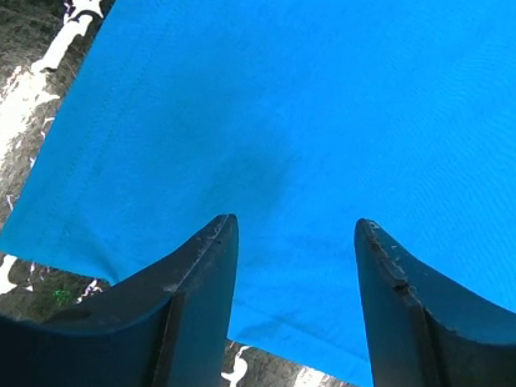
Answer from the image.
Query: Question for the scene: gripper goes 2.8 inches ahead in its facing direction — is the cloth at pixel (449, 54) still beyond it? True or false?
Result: true
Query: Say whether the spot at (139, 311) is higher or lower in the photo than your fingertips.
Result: lower
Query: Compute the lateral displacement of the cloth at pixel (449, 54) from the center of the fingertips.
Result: right 7.2 centimeters
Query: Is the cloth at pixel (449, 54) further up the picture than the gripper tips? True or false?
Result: true
